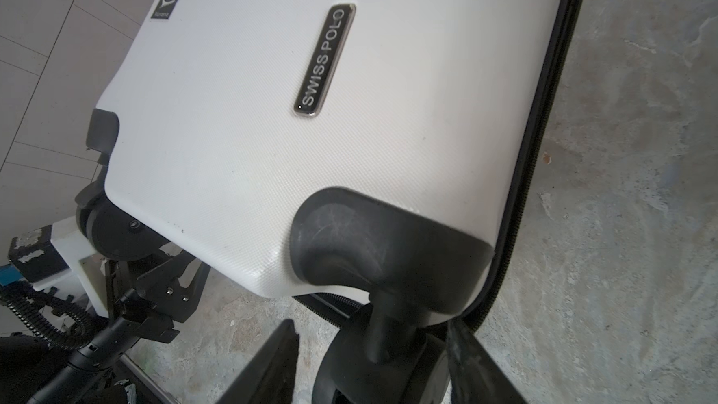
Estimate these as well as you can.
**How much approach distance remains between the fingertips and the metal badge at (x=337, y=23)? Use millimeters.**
about 89 mm

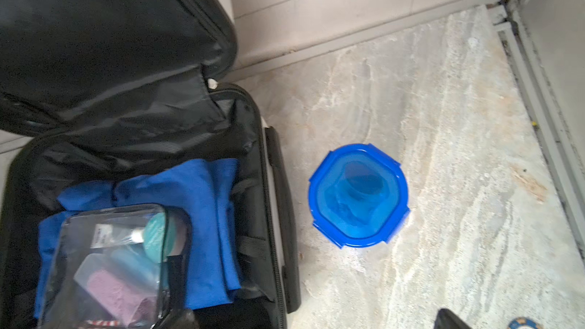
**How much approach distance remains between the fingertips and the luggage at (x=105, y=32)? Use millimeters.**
about 242 mm

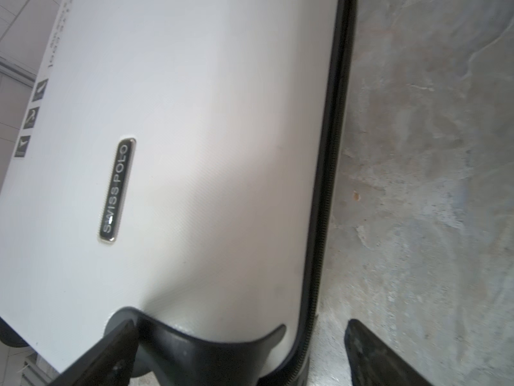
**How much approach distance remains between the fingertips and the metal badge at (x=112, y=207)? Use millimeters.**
about 50 mm

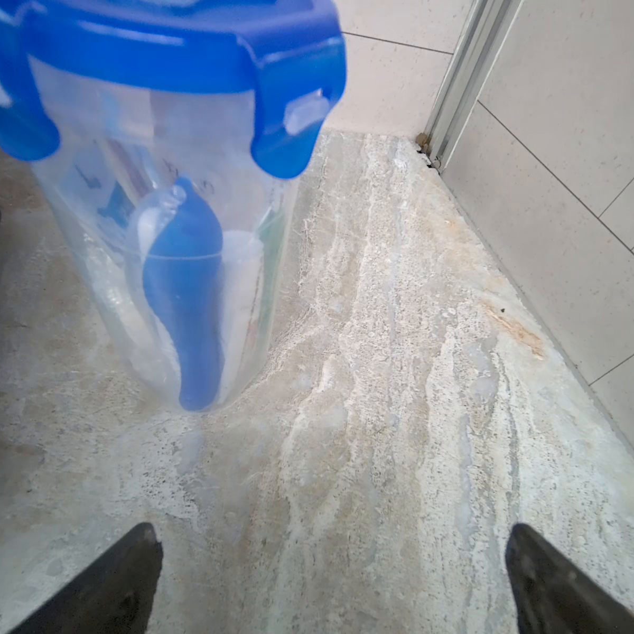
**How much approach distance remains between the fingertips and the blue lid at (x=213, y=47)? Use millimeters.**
about 18 mm

